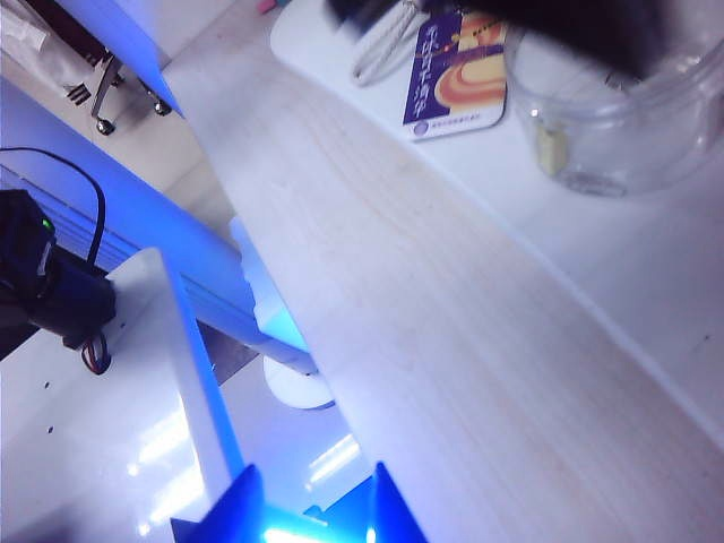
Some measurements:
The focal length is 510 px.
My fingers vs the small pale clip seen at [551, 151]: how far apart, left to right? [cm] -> About 10.7 centimeters to the right.
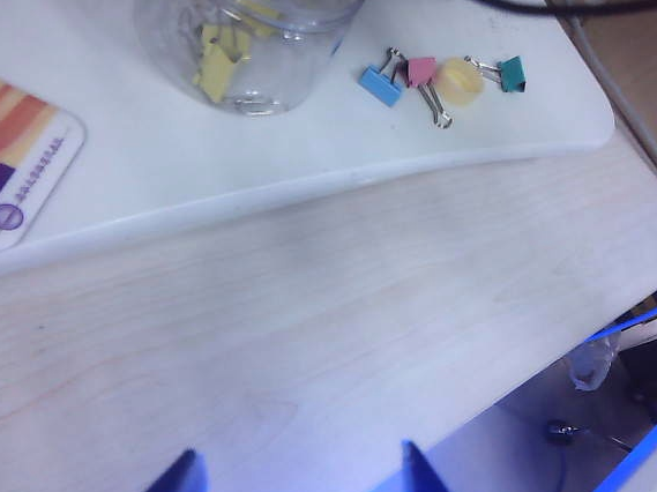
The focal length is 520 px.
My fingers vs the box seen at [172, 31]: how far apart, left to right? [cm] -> About 8.4 centimeters to the left.
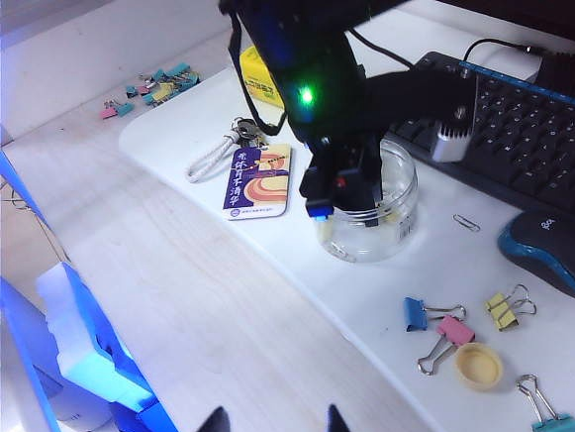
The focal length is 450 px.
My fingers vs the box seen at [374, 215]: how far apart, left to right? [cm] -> About 4.5 centimeters to the right.
